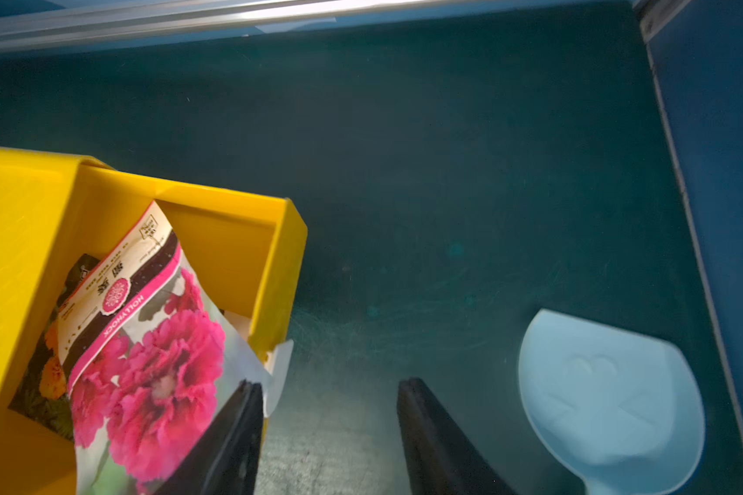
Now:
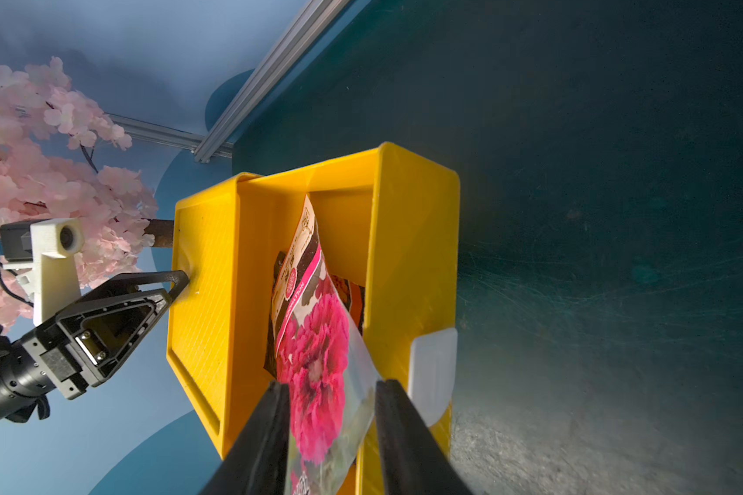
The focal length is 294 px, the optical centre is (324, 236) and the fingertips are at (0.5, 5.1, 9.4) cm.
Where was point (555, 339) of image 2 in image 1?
[321, 354]
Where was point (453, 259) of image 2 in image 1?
[294, 289]
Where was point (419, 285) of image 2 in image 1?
[277, 308]
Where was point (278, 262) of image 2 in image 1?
[80, 267]
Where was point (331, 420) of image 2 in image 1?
[191, 430]
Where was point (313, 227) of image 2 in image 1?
[165, 239]
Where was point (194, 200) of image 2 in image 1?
out of view
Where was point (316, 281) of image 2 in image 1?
[166, 296]
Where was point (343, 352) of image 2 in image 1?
[215, 363]
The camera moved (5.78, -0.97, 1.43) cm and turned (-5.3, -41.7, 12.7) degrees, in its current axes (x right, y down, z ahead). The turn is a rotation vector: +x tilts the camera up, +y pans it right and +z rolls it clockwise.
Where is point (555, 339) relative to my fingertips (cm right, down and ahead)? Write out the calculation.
In image 1: (321, 354)
Lens distortion: small
With the camera's turn undone = (321, 354) rotated by (5.3, 41.7, -12.7) degrees = (611, 326)
Disparity in x = 611 - 555 = 56 px
Pixels from centre = 611 - 324 = 287 px
Depth = (focal length · move right - pixels from centre · move ahead) / disparity = (294 · 5.78 - 287 · 1.43) / 56 = (1699.32 - 410.41) / 56 = 1288.91 / 56 = 23.0 cm
Right of the camera ≈ 18.1 cm
Down from the camera ≈ 7.6 cm
From the fingertips = (right, down, depth) - fingertips = (18.1, 7.6, 23.0) - (0.5, 5.1, 9.4) = (17.6, 2.5, 13.6) cm
Would closing now pinch that exact spot? no
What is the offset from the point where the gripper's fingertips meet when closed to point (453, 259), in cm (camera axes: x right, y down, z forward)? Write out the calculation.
In image 1: (294, 289)
Lens distortion: small
With the camera's turn undone = (294, 289) rotated by (5.3, 41.7, -12.7) degrees = (547, 248)
Disparity in x = 547 - 453 = 94 px
Pixels from centre = 547 - 324 = 223 px
Depth = (focal length · move right - pixels from centre · move ahead) / disparity = (294 · 5.78 - 223 · 1.43) / 94 = (1699.32 - 318.89) / 94 = 1380.43 / 94 = 14.7 cm
Right of the camera = (x - centre x) · depth / focal length = (453 - 324) · 14.7 / 294 = 6.5 cm
Down from the camera = (y - centre y) · depth / focal length = (259 - 236) · 14.7 / 294 = 1.1 cm
From the fingertips = (right, down, depth) - fingertips = (6.5, 1.1, 14.7) - (0.5, 5.1, 9.4) = (6.0, -4.0, 5.3) cm
Would closing now pinch that exact spot? no
